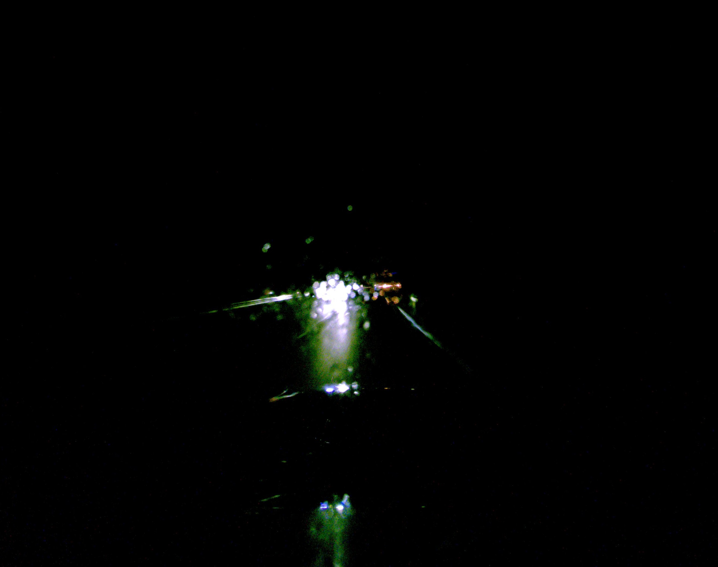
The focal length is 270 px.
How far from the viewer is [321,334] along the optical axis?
327 inches

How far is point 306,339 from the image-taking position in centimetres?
757

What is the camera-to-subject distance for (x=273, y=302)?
17.0m

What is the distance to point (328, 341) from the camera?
284 inches

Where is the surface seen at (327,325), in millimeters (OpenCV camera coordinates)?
(-1349, 1587, 9966)

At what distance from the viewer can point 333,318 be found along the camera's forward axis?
39.5 feet

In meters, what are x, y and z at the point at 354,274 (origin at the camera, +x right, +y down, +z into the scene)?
(-2.57, -1.92, 71.40)

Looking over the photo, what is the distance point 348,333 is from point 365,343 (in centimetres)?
161

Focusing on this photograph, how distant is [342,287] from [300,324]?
1603 centimetres

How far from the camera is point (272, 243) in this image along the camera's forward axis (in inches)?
667

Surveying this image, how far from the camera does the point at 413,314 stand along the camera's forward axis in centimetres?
1197

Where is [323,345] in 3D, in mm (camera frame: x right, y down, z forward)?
(-1021, 1589, 6745)

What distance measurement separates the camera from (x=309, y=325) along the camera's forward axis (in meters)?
9.97

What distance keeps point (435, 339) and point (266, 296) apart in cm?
1267

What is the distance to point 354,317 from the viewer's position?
12.1m

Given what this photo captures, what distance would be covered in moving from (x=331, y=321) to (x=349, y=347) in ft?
14.0
